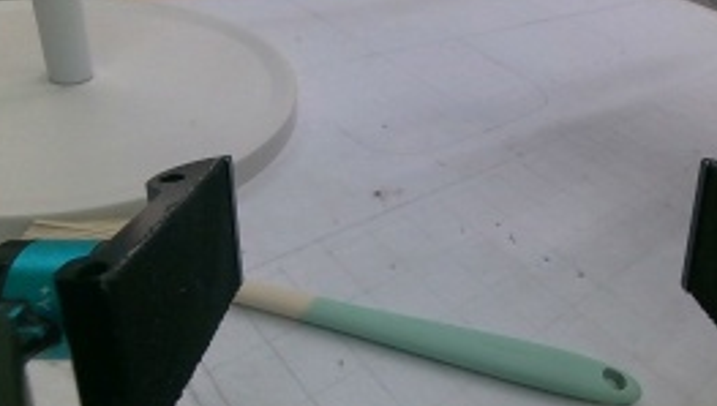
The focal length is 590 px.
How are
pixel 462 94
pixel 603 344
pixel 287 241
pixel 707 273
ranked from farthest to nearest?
pixel 462 94 > pixel 287 241 > pixel 603 344 > pixel 707 273

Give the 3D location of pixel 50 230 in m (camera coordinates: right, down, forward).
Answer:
(-0.103, 0.009, 0.209)

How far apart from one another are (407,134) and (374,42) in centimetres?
11.6

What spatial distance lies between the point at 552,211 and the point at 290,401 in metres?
0.145

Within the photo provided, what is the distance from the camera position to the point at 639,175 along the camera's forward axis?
29.1 centimetres

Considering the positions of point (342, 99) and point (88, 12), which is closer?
point (342, 99)

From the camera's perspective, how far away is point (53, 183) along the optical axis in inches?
8.69

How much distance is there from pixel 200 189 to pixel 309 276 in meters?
0.126

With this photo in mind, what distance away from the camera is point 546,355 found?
0.608 feet

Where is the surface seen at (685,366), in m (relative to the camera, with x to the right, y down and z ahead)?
(0.112, 0.056, 0.197)

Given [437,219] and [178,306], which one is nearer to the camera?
[178,306]

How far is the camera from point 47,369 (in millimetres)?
175

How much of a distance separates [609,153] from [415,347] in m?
0.179

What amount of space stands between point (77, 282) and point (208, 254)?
0.092 ft

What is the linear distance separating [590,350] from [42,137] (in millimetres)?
222

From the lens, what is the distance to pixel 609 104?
35.4 cm

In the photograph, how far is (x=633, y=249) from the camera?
244 mm

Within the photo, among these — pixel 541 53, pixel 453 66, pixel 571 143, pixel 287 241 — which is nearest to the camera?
pixel 287 241

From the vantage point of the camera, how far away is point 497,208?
25.7 cm

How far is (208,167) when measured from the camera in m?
0.096

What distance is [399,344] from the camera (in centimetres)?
19.0

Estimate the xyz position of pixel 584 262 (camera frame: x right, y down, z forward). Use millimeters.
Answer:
(91, 24, 234)

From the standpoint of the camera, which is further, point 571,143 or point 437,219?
point 571,143
